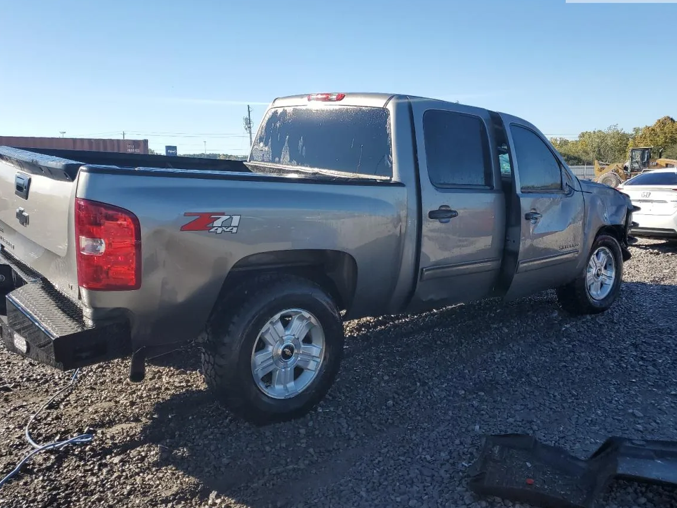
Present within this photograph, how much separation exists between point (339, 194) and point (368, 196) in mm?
225

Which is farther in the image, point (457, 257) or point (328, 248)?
point (457, 257)

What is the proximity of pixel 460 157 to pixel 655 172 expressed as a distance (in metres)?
8.25

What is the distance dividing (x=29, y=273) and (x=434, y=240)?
268cm

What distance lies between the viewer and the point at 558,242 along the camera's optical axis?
5.07 metres

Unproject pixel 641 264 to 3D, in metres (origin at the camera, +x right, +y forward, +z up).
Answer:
(4.65, 8.70, -0.16)

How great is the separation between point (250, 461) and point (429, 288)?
1.81 metres

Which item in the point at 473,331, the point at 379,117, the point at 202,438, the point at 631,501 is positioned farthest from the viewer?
the point at 473,331

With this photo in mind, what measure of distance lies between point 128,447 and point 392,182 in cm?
230

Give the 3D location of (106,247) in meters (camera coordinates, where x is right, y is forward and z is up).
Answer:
(-1.11, 2.65, 0.03)

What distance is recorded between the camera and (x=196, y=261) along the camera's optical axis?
9.58 feet

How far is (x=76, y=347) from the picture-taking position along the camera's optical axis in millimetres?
2643

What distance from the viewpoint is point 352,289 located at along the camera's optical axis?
3740 millimetres

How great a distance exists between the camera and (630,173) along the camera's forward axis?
25.4 meters

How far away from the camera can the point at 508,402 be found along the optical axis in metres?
3.79

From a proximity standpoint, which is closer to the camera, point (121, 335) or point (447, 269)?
point (121, 335)

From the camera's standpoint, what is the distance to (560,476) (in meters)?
2.81

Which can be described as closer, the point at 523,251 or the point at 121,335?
the point at 121,335

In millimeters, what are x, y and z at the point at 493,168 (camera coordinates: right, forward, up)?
(1245, 4534, 689)

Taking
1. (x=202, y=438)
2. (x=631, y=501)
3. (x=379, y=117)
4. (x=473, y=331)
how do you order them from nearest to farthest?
(x=631, y=501) < (x=202, y=438) < (x=379, y=117) < (x=473, y=331)

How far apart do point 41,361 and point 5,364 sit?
192 centimetres

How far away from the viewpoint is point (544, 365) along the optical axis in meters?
4.47

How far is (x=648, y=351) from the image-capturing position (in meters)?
4.75
